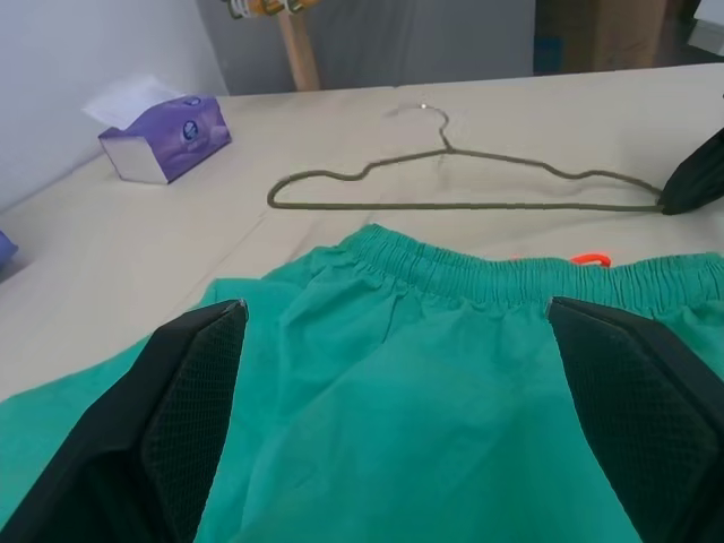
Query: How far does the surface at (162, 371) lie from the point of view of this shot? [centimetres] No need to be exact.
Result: About 7 cm.
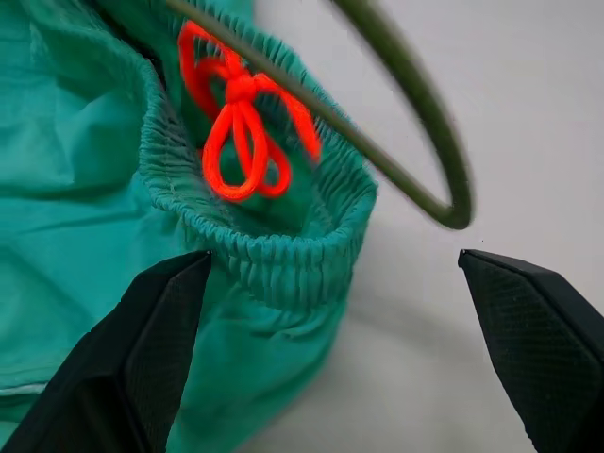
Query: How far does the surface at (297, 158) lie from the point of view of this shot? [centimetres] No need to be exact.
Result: About 12 cm.
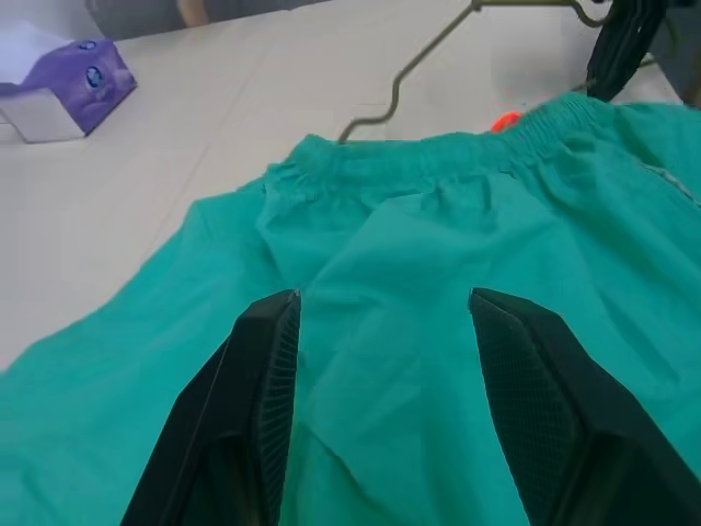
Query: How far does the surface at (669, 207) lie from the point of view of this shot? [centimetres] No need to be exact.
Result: About 21 cm.
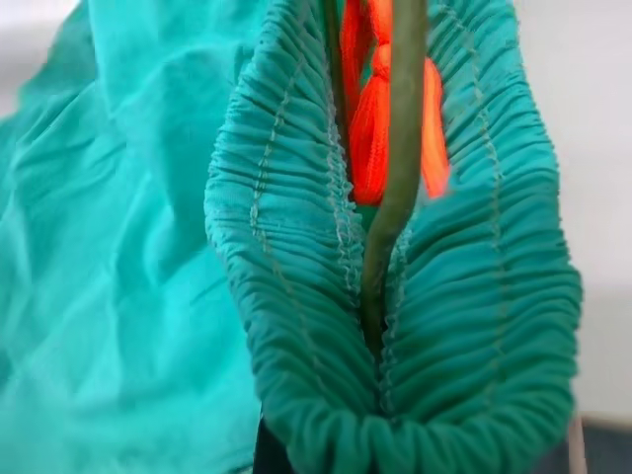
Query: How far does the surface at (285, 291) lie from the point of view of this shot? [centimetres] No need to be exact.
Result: About 7 cm.
